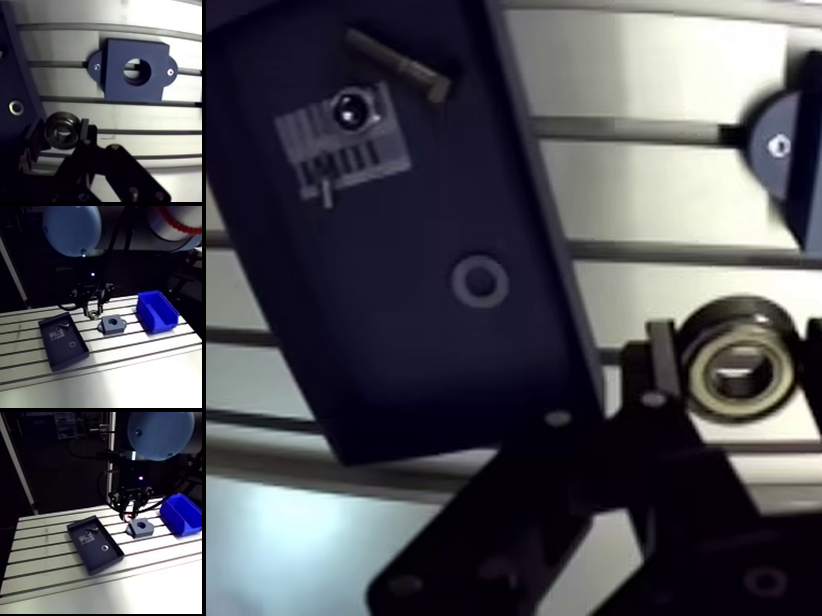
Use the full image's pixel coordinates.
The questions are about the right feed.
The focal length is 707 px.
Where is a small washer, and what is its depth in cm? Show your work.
Position in the image: (480, 281)
Edge pixels: (459, 261), (500, 303)
Size in pixels = √((500 − 459)² + (303 − 261)²) = 59 px
Physical size ≈ 2.4 cm
Depth = focal length × physical size / size in pixels = 707 × 2.4 / 59 = 28.8 cm
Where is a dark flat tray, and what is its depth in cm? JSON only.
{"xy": [377, 202], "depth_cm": 26.8}
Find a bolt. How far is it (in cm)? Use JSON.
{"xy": [395, 63], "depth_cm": 23.4}
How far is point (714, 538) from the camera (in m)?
0.091
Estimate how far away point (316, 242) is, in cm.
27.4
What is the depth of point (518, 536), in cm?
10.5
